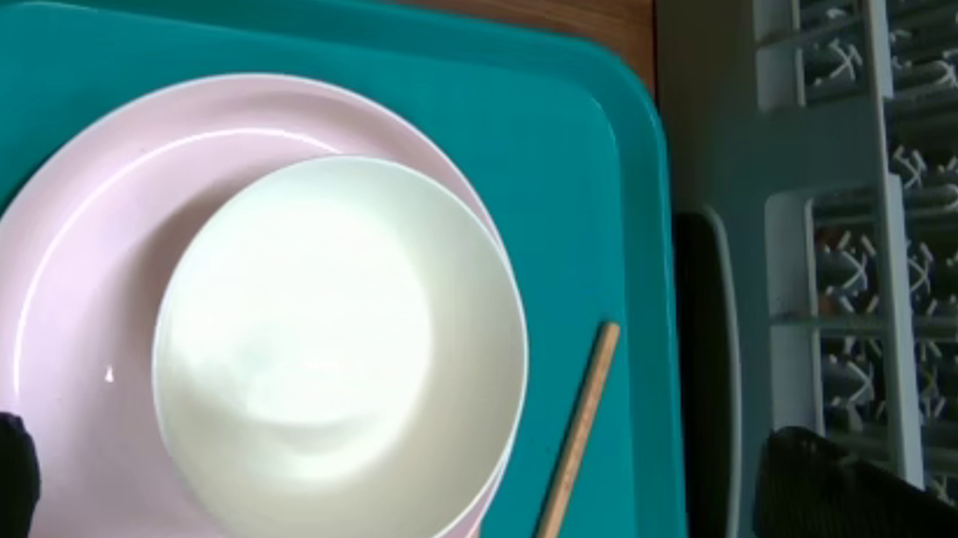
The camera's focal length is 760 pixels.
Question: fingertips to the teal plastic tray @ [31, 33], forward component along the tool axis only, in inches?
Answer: 6.7 inches

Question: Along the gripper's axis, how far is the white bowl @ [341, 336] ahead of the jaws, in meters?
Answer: 0.147 meters

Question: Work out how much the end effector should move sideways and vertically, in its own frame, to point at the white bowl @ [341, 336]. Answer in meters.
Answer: left by 0.020 meters and down by 0.093 meters

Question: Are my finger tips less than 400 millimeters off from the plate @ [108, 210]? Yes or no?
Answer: yes

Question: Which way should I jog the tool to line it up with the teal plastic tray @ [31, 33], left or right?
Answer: left

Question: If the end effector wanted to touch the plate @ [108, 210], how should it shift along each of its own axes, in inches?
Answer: left by 3.5 inches, down by 1.5 inches and forward by 5.4 inches

